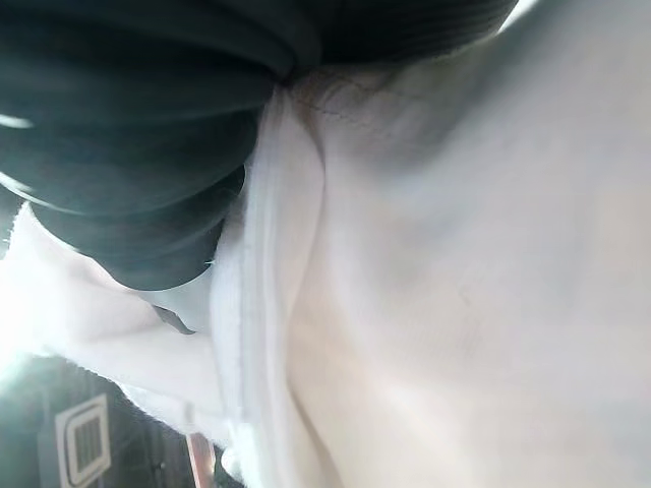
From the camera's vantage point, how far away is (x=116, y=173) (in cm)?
5.3

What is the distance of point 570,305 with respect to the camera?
68 mm

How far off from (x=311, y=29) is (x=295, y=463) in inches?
3.57

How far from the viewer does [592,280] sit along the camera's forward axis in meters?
0.068

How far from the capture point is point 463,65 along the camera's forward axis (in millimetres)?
68

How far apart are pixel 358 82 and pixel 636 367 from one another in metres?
0.086

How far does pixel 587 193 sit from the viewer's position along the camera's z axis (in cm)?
7.3

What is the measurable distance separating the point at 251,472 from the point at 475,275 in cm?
6.7

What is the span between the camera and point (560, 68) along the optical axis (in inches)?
2.86

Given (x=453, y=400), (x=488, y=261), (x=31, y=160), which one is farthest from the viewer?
(x=453, y=400)

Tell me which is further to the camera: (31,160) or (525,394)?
(525,394)

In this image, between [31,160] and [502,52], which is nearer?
[31,160]

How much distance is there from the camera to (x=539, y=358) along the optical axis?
7.5cm

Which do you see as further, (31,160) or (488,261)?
(488,261)

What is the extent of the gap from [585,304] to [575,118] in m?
0.043

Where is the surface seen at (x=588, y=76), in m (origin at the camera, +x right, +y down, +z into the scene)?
(0.066, -0.042, 0.075)

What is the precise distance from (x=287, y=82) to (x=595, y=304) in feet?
0.277

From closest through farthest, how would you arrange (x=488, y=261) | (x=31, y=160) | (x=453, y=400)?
(x=31, y=160), (x=488, y=261), (x=453, y=400)

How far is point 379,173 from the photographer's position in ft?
0.242

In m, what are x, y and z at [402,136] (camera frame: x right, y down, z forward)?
(0.020, -0.026, 0.070)

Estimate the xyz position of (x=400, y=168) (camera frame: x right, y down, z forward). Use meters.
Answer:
(0.020, -0.020, 0.072)

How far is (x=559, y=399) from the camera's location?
8.4 centimetres

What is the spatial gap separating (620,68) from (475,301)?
6.7cm
